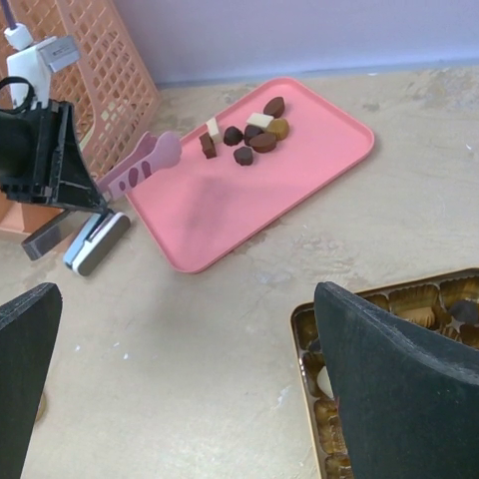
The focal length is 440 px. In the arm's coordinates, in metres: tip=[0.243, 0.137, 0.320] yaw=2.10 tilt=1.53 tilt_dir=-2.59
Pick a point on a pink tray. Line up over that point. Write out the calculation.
Pink tray: at (208, 202)
Spot straight below the gripper: (311, 454)
Gap right in the image ≈ -0.087 m
Gap up in the image ≈ 0.317 m
Image right, in the arm's axes = (cos(yaw), sin(yaw)) = (cos(2.10), sin(2.10)) = (-0.505, 0.863)
Image up, in the arm's axes = (-sin(yaw), cos(yaw)) = (-0.863, -0.505)
Move = gap right × image right + gap up × image up = -0.087 × (-0.505, 0.863) + 0.317 × (-0.863, -0.505) = (-0.230, -0.235) m
Target = tip + move = (0.243, 0.137) + (-0.230, -0.235) = (0.013, -0.098) m
Distance to move = √((-0.230)² + (-0.235)²) = 0.329 m
Lined up before moving (within 0.02 m)? 0.329 ≥ 0.02, so no
